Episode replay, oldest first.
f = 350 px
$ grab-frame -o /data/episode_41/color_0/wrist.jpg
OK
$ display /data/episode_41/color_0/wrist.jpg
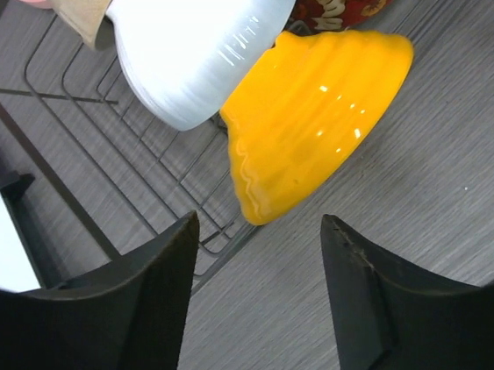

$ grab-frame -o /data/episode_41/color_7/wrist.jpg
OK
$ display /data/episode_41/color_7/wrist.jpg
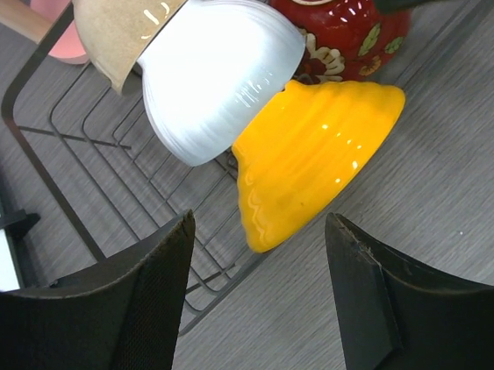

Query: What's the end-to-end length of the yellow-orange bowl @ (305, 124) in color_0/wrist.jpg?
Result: approximately 3.9 inches
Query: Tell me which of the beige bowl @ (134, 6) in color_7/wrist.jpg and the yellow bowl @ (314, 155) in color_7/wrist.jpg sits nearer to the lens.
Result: the yellow bowl
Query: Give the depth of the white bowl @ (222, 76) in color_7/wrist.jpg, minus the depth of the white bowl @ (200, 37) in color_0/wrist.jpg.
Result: 1.0 inches
